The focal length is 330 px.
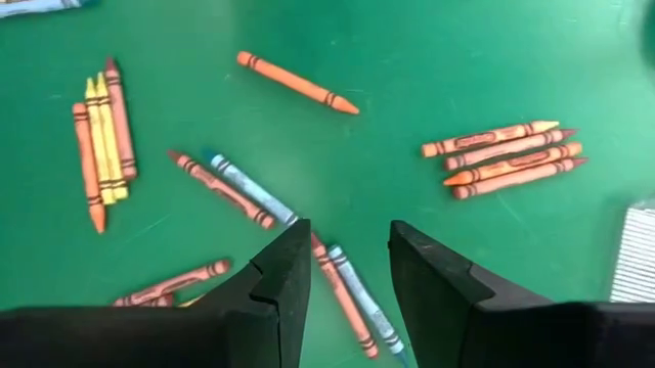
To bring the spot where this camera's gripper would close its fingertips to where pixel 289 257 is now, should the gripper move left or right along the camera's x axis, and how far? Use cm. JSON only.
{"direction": "left", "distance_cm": 1.9}

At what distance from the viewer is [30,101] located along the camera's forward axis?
242 millimetres

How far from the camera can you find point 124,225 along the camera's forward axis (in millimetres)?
232

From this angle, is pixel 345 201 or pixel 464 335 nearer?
pixel 464 335

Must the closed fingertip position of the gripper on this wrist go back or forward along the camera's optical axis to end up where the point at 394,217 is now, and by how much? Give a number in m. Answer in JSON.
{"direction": "forward", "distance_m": 0.116}

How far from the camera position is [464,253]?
222 mm

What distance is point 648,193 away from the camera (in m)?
0.220

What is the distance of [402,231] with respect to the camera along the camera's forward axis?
0.319 feet

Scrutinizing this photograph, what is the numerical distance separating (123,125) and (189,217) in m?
0.081

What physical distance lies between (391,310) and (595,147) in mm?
177

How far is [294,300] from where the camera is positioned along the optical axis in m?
0.069

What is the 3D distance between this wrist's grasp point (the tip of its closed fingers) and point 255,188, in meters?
0.129

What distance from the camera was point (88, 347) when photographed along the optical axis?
0.033 meters

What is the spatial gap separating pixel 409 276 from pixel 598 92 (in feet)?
0.768

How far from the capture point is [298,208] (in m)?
0.228

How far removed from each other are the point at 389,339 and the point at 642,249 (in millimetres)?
175

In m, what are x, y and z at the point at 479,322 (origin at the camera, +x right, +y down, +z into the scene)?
(0.028, 0.025, 0.059)

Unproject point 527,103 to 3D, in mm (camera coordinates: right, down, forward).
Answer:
(141, -53, 228)

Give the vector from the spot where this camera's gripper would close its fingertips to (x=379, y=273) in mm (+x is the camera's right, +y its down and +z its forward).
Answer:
(26, 43, 113)

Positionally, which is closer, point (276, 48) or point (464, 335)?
point (464, 335)

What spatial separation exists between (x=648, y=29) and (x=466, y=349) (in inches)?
11.52

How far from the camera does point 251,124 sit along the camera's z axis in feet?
0.770

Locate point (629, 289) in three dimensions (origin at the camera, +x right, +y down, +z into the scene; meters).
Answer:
(0.198, 0.071, 0.214)

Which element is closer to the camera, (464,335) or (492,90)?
(464,335)

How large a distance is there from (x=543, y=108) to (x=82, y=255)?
337 mm
